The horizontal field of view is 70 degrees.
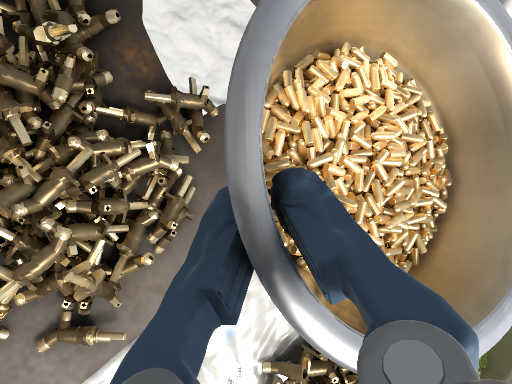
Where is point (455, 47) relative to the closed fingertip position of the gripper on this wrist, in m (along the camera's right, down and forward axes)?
(0.081, -0.065, 0.032)

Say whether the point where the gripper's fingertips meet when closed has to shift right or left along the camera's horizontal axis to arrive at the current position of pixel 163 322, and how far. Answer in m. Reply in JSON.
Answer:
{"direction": "left", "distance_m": 0.026}

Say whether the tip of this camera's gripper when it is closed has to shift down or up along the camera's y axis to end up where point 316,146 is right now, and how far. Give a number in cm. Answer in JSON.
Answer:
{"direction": "up", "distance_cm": 2.0}

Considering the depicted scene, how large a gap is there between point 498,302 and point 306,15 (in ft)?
0.415

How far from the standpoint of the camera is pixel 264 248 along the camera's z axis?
95 mm

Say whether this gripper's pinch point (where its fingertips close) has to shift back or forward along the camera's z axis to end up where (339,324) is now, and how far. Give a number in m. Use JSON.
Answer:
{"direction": "back", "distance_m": 0.018}

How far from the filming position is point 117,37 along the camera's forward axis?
33.1cm

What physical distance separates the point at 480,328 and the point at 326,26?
12.5 centimetres

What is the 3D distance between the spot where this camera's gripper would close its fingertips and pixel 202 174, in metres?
0.242

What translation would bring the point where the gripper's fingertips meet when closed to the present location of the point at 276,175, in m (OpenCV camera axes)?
(0.002, -0.008, -0.012)

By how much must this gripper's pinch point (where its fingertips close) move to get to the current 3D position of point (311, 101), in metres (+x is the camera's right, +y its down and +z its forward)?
(0.016, -0.037, 0.013)

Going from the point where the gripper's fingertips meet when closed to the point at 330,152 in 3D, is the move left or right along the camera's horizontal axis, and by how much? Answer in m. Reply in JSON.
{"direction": "right", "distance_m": 0.023}

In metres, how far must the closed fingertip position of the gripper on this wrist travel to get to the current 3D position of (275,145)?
0.024

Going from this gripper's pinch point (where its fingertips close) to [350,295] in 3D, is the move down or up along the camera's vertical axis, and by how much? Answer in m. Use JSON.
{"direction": "down", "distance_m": 0.021}

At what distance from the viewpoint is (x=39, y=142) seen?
27.3 cm

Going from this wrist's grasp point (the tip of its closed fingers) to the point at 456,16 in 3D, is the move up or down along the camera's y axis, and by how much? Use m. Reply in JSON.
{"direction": "up", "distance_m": 0.073}

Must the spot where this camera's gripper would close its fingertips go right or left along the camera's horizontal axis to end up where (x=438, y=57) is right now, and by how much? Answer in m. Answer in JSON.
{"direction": "right", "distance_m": 0.076}

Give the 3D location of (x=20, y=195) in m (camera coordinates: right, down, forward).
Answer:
(-0.163, 0.002, 0.250)

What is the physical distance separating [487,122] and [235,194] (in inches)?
5.31

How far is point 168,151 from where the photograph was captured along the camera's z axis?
1.086ft
